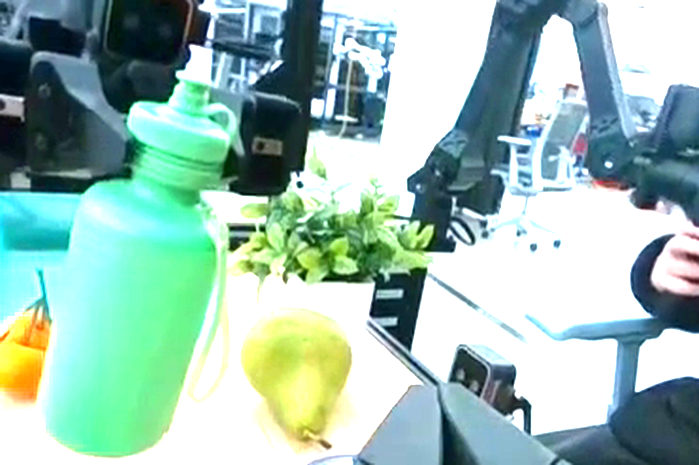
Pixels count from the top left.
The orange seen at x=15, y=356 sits 377 millimeters from the gripper's fingertips.
